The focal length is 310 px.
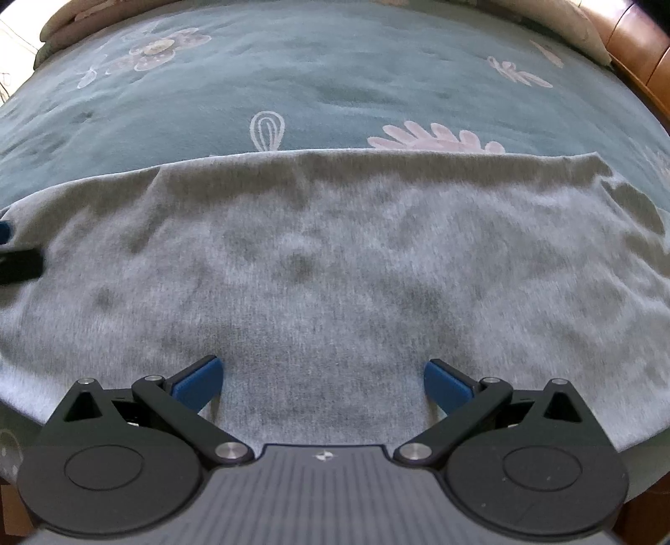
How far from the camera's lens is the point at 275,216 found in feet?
0.572

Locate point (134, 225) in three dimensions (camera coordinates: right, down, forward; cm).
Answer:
(-12.2, -4.0, 17.1)

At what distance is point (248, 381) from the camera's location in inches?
5.48

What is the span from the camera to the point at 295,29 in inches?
12.52

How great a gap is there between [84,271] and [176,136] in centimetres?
12.9

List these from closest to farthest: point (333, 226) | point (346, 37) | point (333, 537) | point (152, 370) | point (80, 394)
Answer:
point (333, 537)
point (80, 394)
point (152, 370)
point (333, 226)
point (346, 37)

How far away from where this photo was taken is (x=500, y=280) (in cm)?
16.2

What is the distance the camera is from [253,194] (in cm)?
17.9

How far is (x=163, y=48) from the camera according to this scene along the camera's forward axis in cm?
31.2

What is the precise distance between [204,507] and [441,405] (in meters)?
0.093

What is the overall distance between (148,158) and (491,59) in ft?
1.503

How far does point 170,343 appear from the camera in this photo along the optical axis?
0.477 feet

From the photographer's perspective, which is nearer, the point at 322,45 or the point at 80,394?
the point at 80,394

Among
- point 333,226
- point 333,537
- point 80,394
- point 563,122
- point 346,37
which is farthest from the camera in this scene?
point 346,37

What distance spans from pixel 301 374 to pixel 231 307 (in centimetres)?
4.9

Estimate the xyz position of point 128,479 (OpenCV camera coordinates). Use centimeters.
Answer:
(-3.7, 3.6, 4.2)

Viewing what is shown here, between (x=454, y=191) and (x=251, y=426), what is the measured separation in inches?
7.23

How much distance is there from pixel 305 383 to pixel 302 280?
0.171 ft

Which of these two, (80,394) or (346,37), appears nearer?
(80,394)

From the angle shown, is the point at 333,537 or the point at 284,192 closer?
the point at 333,537

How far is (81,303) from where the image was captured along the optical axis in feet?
0.499

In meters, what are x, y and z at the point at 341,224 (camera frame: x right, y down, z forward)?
(0.010, -0.036, 0.174)

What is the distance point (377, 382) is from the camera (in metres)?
0.140
